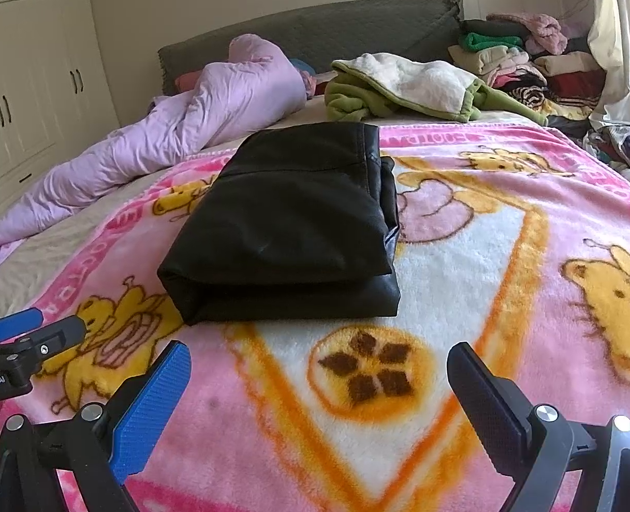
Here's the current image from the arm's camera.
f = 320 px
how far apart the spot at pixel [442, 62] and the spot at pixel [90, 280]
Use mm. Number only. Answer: 1184
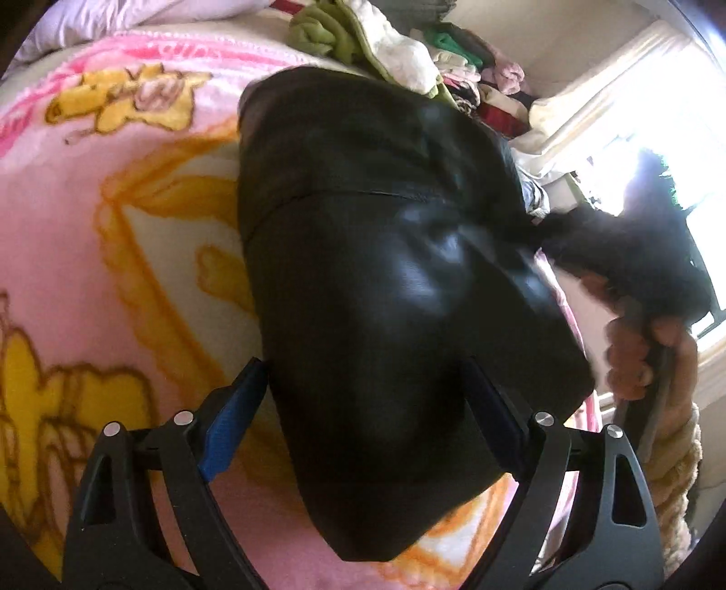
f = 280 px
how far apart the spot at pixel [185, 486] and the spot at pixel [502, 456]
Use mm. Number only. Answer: 86
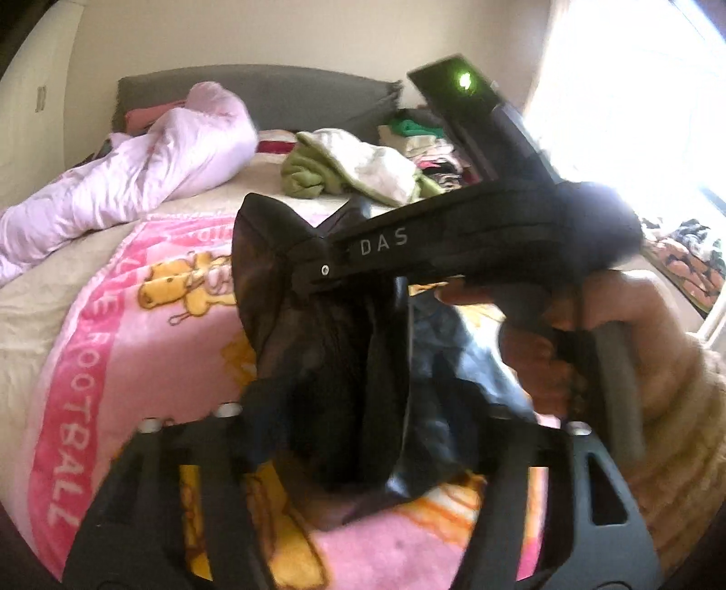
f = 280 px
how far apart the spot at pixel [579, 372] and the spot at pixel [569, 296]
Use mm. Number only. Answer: 33
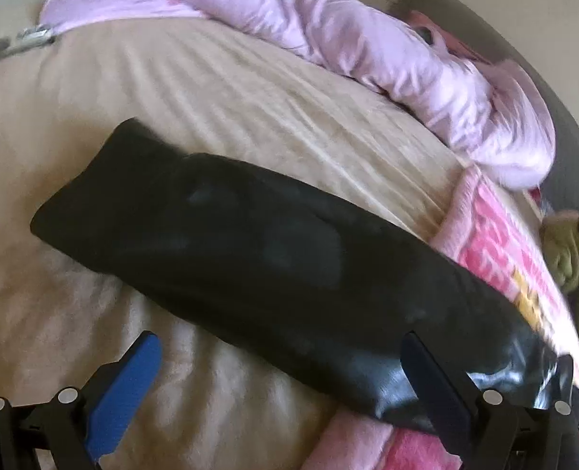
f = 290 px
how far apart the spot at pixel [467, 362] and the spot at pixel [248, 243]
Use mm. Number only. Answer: 171
